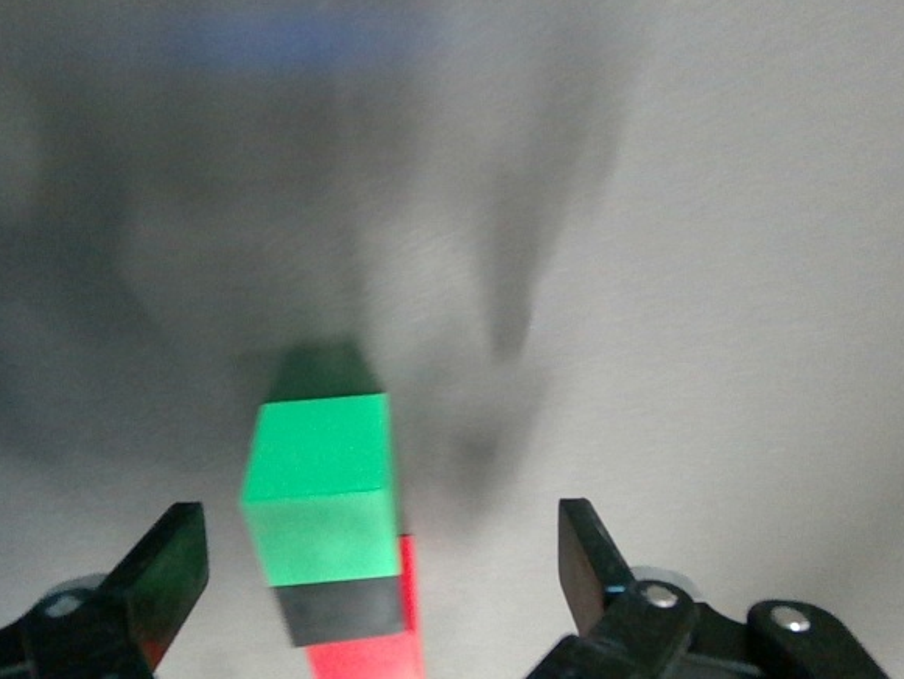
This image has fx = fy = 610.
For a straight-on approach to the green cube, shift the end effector 1.3 cm to the left and 2.1 cm up.
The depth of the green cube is 13.9 cm.
